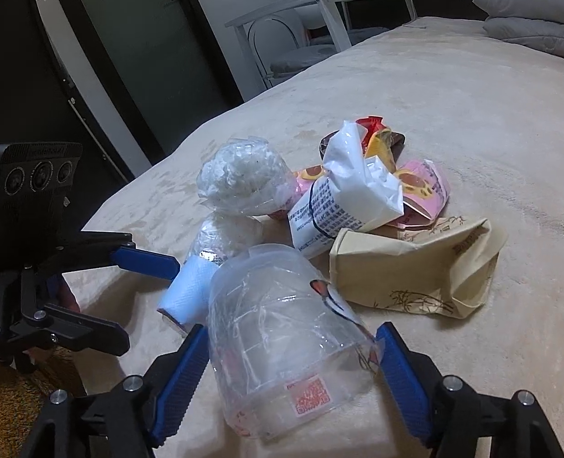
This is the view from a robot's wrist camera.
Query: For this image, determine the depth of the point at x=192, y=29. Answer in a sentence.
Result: It's about 124 cm away.
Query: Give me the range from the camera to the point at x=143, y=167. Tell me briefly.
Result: Close to 136 cm.
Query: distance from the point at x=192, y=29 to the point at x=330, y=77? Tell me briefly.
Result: About 133 cm, straight-line.
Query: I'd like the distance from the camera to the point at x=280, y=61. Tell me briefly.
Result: Roughly 125 cm from the viewpoint.
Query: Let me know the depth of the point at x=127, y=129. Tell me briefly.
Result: Roughly 122 cm.
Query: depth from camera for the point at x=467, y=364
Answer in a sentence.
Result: It's about 10 cm away.
